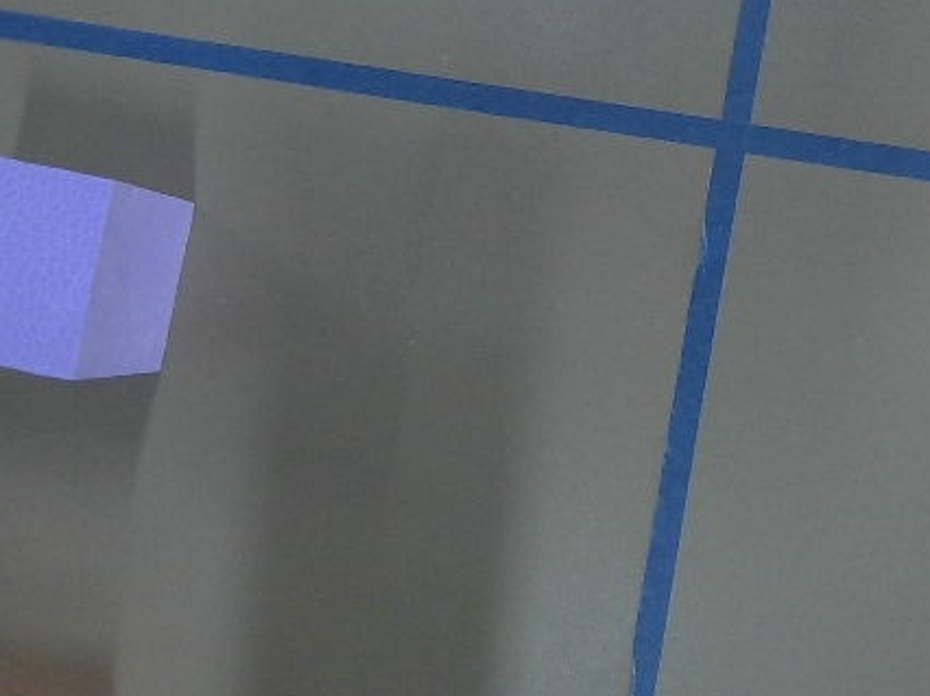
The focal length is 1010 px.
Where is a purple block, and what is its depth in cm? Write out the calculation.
Position in the image: (40, 269)
Opposite edges: (17, 367), (59, 171)
Size in pixels = sqrt((59 - 17)**2 + (367 - 171)**2) = 200 px
Real size ~ 5.9 cm
Distance from the camera = focal length * real size / size in pixels = 1010 * 5.9 / 200 = 29.8 cm
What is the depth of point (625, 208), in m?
0.348
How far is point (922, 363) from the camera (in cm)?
34.2
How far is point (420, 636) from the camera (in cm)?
34.9
